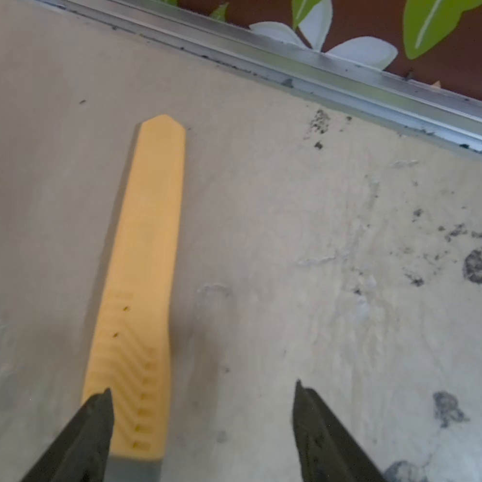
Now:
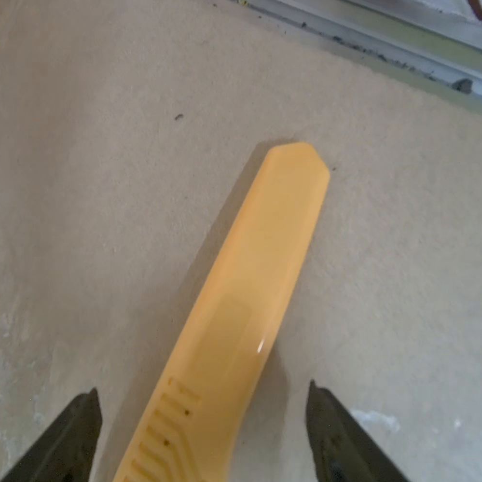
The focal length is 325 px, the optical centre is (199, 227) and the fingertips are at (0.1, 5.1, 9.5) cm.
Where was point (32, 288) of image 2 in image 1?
out of view
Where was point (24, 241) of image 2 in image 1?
out of view
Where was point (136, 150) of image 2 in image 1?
[50, 125]
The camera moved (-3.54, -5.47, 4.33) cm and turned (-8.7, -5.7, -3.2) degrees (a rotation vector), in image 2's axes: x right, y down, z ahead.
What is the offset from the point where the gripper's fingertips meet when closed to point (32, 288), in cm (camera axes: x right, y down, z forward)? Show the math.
Match in image 1: out of view, so can't triangulate
Depth ≈ 13.4 cm
Right of the camera = (x − centre x) × depth / focal length = (32 − 199) × 13.4 / 325 = -6.9 cm
Down from the camera = (y − centre y) × depth / focal length = (288 − 227) × 13.4 / 325 = 2.5 cm
Offset = (right, down, depth) − fingertips = (-6.9, 2.5, 13.4) − (0.1, 5.1, 9.5) = (-7.0, -2.6, 3.9) cm
If I closed now, would that point be between the fingertips? no
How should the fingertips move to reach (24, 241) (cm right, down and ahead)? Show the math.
Match in image 1: out of view, so can't triangulate
Depth ≈ 13.8 cm
Right of the camera = (x − centre x) × depth / focal length = (24 − 199) × 13.8 / 325 = -7.4 cm
Down from the camera = (y − centre y) × depth / focal length = (241 − 227) × 13.8 / 325 = 0.6 cm
Offset = (right, down, depth) − fingertips = (-7.4, 0.6, 13.8) − (0.1, 5.1, 9.5) = (-7.5, -4.5, 4.3) cm
If I closed now, would that point be between the fingertips? no
